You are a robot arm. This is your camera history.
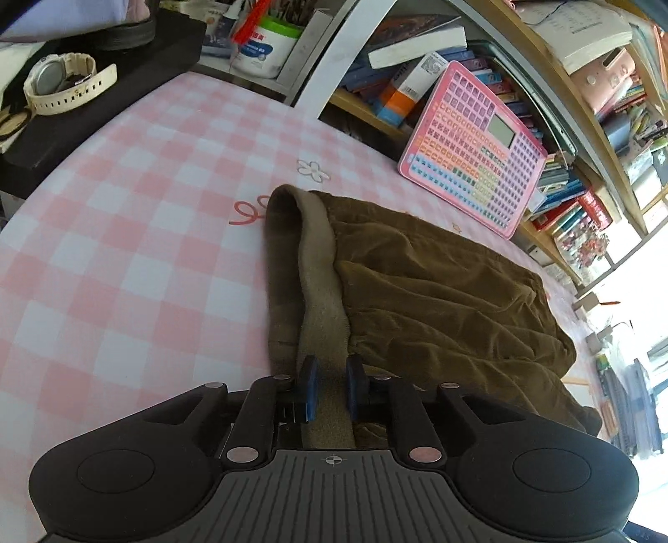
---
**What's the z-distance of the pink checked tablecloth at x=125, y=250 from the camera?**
0.157 meters

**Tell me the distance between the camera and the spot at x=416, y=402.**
0.084 meters

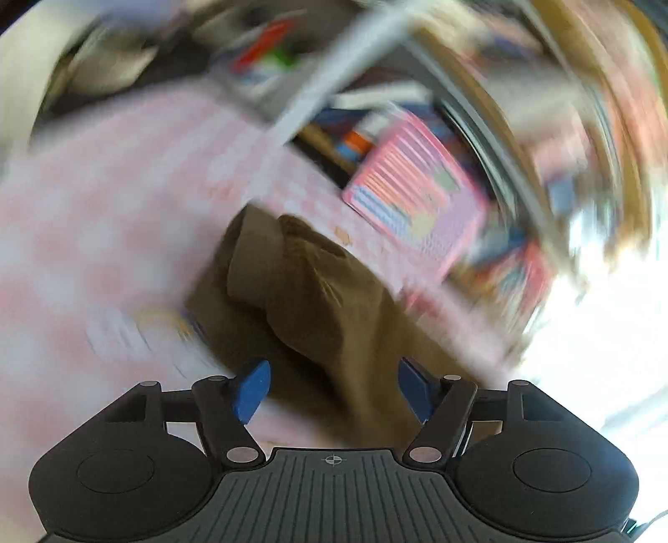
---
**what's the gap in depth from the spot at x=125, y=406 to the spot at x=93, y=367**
0.053 meters

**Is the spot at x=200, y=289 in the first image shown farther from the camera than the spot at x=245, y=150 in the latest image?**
no

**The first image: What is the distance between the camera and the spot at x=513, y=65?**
0.356 meters

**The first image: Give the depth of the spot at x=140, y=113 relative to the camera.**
0.228 meters

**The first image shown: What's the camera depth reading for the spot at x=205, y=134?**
0.259 meters

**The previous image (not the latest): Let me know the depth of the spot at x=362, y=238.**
0.232 meters

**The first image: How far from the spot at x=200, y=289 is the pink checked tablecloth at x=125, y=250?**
0.055 meters

